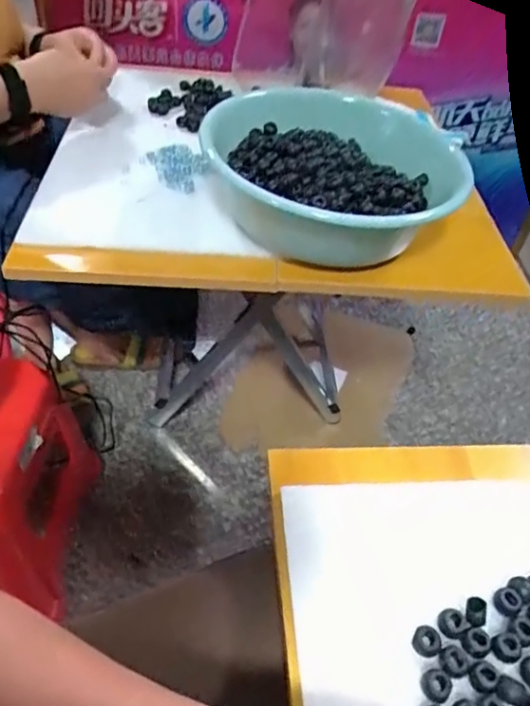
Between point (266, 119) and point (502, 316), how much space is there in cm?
98.2

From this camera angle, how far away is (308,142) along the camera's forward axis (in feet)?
2.303

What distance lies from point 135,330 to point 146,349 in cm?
5.5

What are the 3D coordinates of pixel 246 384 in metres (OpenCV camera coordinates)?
(-0.039, 0.067, 1.188)

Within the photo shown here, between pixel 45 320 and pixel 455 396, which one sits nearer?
pixel 45 320

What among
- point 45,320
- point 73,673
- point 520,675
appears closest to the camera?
point 73,673

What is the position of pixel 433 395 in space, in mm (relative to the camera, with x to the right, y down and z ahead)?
(391, 98, 1305)

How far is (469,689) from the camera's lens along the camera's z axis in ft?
1.098

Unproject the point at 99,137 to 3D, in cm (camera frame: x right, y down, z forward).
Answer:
(-24.7, -32.3, 83.9)

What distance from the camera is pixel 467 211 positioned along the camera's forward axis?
0.710 m

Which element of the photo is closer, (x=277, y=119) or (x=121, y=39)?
(x=277, y=119)

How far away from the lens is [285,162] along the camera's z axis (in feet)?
2.173

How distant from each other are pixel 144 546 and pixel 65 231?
0.534 m

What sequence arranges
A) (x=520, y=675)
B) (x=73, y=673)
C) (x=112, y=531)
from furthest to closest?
(x=112, y=531), (x=520, y=675), (x=73, y=673)

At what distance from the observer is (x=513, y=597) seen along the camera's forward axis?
0.376 m

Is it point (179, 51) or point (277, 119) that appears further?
point (179, 51)

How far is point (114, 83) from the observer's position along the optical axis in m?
1.004

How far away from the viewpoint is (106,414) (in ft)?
3.386

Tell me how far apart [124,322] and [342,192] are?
59.9 cm

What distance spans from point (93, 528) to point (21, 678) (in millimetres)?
668

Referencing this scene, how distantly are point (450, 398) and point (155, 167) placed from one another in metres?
0.855

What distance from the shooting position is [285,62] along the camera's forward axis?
1.347 m

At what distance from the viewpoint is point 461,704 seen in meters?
0.328
